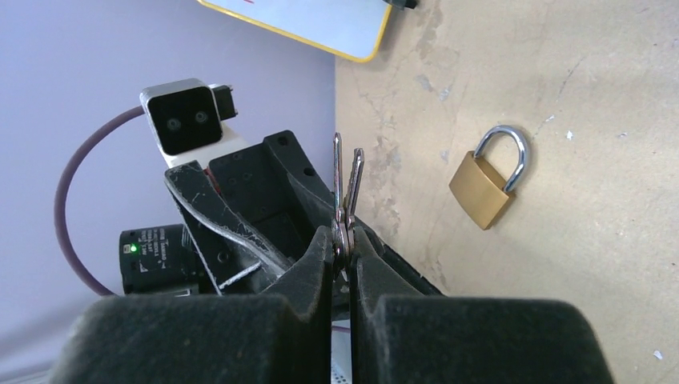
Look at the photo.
For a 10 cm opening, is the padlock @ x=482, y=191 narrow enough? Yes or no?
Yes.
How far back from the lens is the padlock @ x=482, y=191? Measure in centimetres.
34.1 cm.
